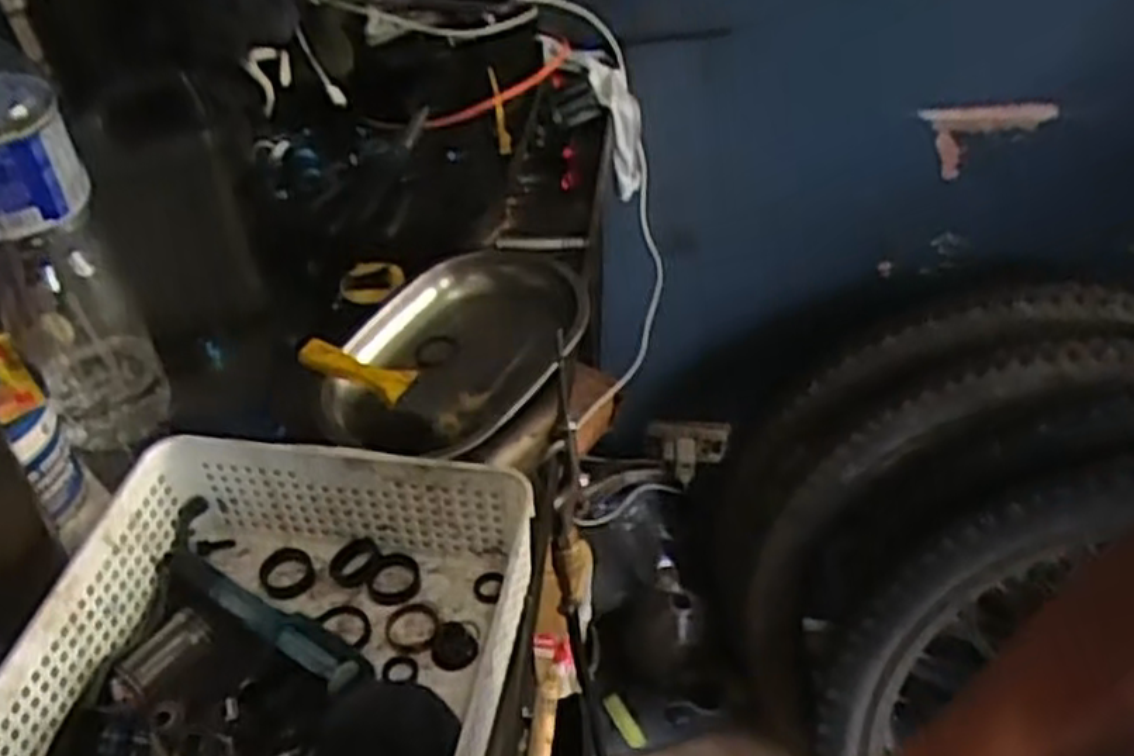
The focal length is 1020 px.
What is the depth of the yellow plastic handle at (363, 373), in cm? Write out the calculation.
Endpoints: (297, 352), (411, 387)
Real size ≈ 8.6 cm
Apparent size = sqrt((411 - 297)^2 + (387 - 352)^2) = 119 px
Depth = focal length * real size / apparent size = 1020 * 8.6 / 119 = 73.7 cm
